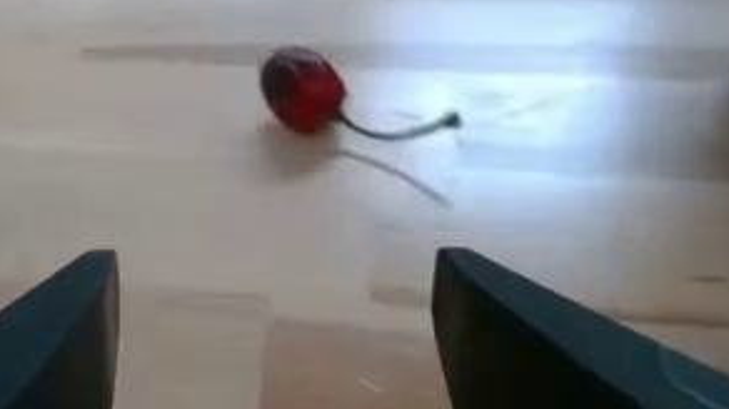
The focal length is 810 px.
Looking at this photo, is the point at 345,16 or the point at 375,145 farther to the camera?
the point at 345,16

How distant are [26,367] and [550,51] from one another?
22.2cm

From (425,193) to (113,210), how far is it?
3.12 inches

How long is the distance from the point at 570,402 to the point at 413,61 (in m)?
0.187

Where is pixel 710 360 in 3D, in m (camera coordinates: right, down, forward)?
(0.068, 0.031, 0.183)

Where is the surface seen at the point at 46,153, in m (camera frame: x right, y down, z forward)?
(-0.088, -0.014, 0.213)

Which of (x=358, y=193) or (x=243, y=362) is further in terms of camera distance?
(x=358, y=193)

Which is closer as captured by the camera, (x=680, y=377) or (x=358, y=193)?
(x=680, y=377)

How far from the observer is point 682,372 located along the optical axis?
0.077 meters

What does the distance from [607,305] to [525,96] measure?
3.01 inches

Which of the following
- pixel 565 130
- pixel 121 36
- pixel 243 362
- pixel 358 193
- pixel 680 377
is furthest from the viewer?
pixel 121 36

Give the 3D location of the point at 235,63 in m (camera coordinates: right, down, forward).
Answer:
(-0.040, -0.044, 0.249)

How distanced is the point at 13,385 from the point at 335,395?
0.107 meters

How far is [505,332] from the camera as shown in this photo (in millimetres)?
90

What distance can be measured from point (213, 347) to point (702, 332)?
103 millimetres

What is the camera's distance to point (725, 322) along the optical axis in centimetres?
19.0

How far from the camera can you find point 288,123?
22.3 cm

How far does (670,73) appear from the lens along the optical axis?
0.257 meters

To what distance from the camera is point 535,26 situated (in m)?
0.273

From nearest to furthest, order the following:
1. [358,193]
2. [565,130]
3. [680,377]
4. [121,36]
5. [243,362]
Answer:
1. [680,377]
2. [243,362]
3. [358,193]
4. [565,130]
5. [121,36]

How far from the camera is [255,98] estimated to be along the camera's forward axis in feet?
0.777

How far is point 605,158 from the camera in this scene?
0.747 feet

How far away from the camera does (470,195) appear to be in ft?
0.701
